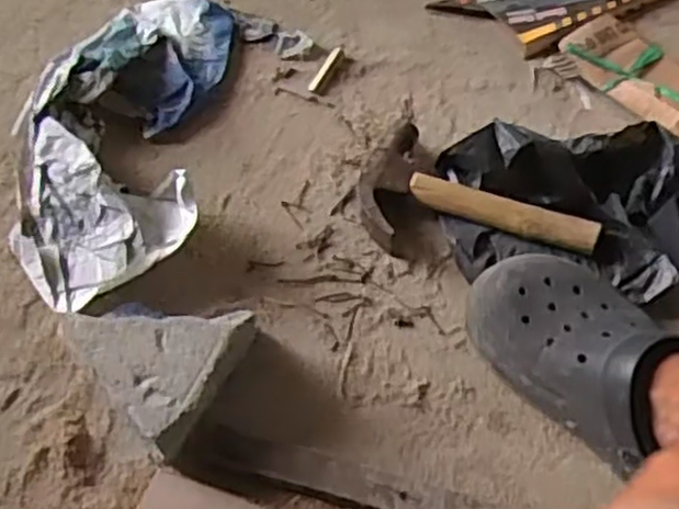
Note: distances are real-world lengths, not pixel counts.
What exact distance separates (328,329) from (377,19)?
1.196 ft

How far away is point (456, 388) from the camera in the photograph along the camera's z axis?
2.195 feet

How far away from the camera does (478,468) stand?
25.18 inches

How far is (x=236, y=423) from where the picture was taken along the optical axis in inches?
25.22

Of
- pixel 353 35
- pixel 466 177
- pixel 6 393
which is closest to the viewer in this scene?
pixel 6 393

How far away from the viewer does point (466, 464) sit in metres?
0.64

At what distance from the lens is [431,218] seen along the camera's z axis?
29.83 inches

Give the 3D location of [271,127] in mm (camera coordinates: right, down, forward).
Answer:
(-67, -125, 790)

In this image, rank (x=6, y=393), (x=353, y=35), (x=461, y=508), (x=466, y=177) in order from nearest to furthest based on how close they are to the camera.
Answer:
(x=461, y=508), (x=6, y=393), (x=466, y=177), (x=353, y=35)

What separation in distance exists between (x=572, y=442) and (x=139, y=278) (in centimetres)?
38.4

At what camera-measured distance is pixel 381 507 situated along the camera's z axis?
60.0 centimetres

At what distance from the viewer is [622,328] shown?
0.61m

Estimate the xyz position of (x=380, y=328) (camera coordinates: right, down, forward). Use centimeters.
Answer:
(3.5, 6.4, 69.6)

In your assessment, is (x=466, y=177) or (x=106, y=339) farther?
(x=466, y=177)

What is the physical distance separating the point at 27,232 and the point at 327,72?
13.06 inches

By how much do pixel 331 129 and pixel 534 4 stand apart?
0.26 meters

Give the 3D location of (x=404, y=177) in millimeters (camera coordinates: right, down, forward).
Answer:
(59, -70, 735)

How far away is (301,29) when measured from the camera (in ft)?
2.82

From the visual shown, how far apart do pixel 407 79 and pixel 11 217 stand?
0.41 meters

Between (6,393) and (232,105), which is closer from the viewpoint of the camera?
(6,393)

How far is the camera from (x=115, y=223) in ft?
2.31

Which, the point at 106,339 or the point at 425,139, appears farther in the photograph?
the point at 425,139

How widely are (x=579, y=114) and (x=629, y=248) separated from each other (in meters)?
0.16
